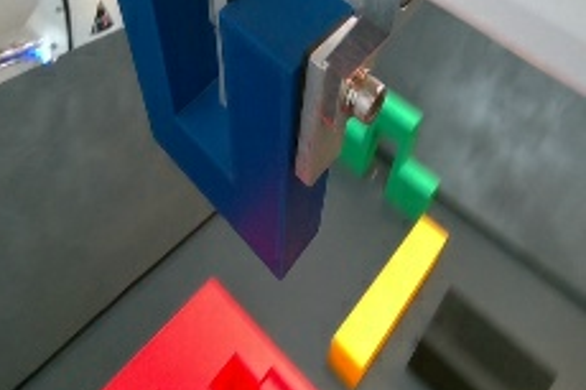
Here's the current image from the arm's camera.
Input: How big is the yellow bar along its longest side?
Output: Best guess, 0.205 meters.
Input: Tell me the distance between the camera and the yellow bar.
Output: The yellow bar sits about 0.417 meters away.
